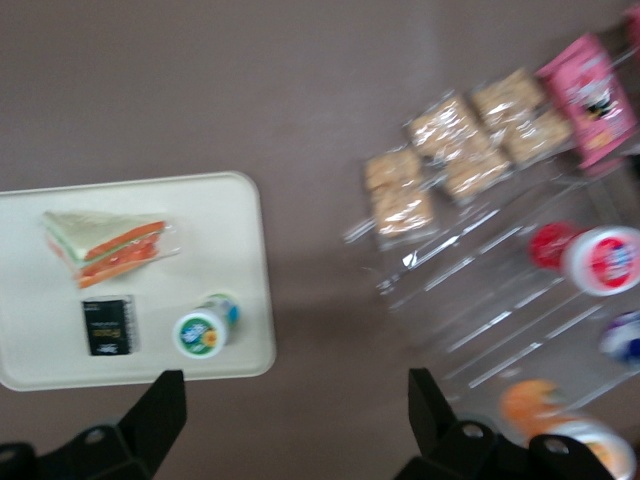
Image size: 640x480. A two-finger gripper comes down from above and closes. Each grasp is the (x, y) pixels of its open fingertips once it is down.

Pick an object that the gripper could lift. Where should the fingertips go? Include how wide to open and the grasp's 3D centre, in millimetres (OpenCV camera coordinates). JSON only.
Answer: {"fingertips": [[382, 250], [430, 191]], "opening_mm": 89, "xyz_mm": [96, -23, 456]}

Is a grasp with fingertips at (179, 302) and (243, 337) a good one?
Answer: Yes

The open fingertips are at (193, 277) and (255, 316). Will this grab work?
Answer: No

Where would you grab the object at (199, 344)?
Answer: [[183, 304], [233, 347]]

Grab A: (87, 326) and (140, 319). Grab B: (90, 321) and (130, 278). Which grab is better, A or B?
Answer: A

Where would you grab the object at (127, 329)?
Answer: [[79, 299], [141, 300]]

